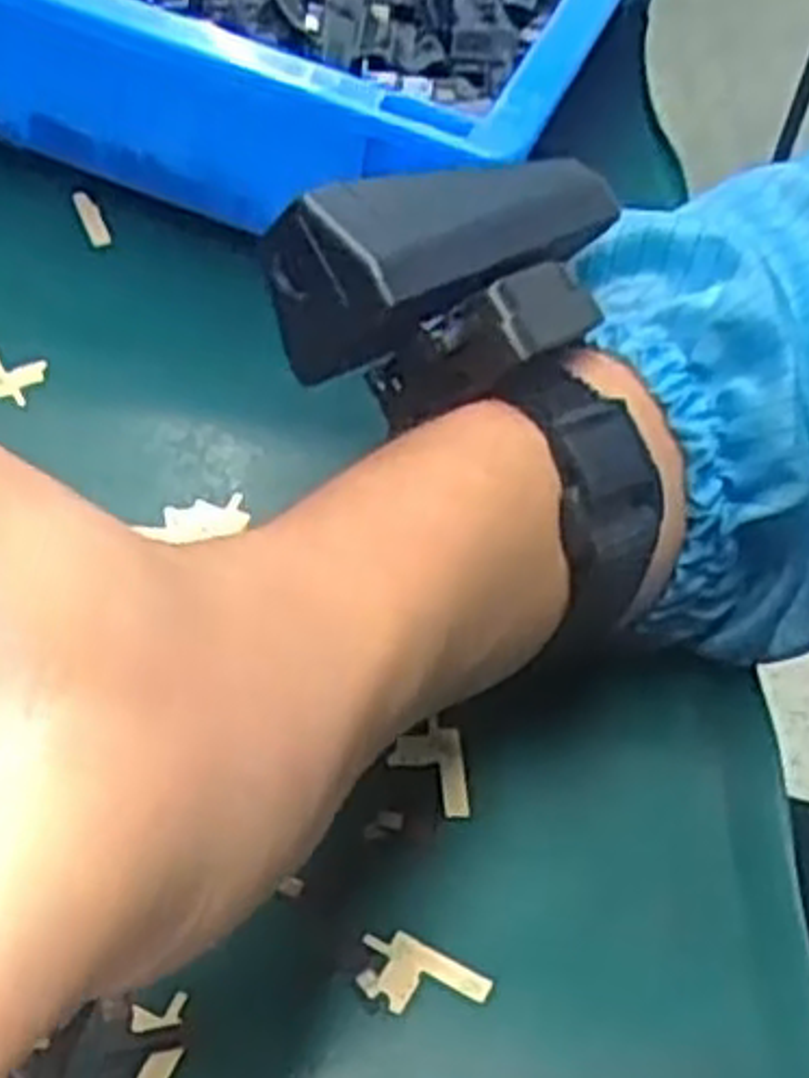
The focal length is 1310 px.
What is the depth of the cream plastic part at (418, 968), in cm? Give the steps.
Edges: (364, 939), (488, 1001)
Physical size ~ 2.9 cm
Apparent size = sqrt((488 - 364)**2 + (1001 - 939)**2) = 139 px
Depth = focal length * physical size / apparent size = 1310 * 2.9 / 139 = 27.3 cm
